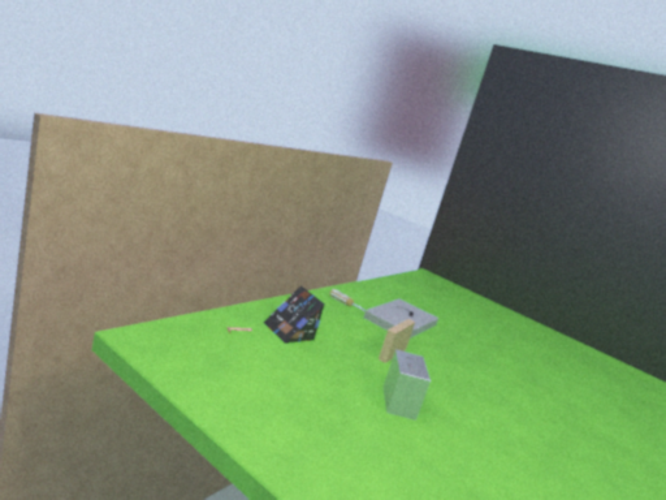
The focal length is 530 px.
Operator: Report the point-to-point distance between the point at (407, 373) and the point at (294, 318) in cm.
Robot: approximately 22 centimeters
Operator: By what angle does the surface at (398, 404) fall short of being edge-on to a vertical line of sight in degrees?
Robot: approximately 0°
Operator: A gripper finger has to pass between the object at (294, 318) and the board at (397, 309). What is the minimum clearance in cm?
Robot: approximately 16 centimeters
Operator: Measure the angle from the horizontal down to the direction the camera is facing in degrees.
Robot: approximately 16°
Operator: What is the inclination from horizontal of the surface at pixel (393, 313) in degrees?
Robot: approximately 2°
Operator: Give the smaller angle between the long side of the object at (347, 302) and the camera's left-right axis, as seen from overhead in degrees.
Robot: approximately 38°
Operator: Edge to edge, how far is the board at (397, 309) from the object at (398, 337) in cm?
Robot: approximately 4 centimeters
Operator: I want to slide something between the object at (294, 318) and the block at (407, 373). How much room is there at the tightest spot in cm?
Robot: approximately 14 centimeters
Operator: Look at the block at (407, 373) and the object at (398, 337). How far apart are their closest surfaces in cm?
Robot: approximately 7 centimeters
